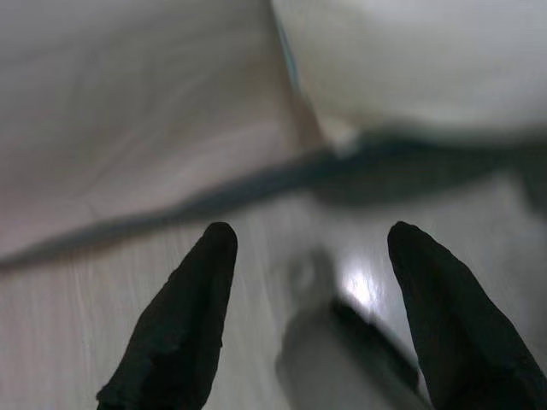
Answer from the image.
In terms of distance to the camera, which is greater: the spot at column 97, row 301 or the spot at column 167, row 49?
Options: the spot at column 97, row 301 | the spot at column 167, row 49
-> the spot at column 97, row 301
In terms of distance to the camera, which is greater: the spot at column 182, row 346 or the spot at column 523, row 290?
Options: the spot at column 523, row 290 | the spot at column 182, row 346
-> the spot at column 523, row 290
Give the depth of the floor at column 255, row 256 relative to the camera.
Options: 529mm | 257mm
-> 529mm
How far away does the spot at column 314, row 219 sit from the point where this was shot?
Options: 526mm | 933mm
-> 526mm
How far into the scene is the spot at column 288, row 194, counting from the camera?
Options: 539mm | 276mm | 142mm
-> 539mm
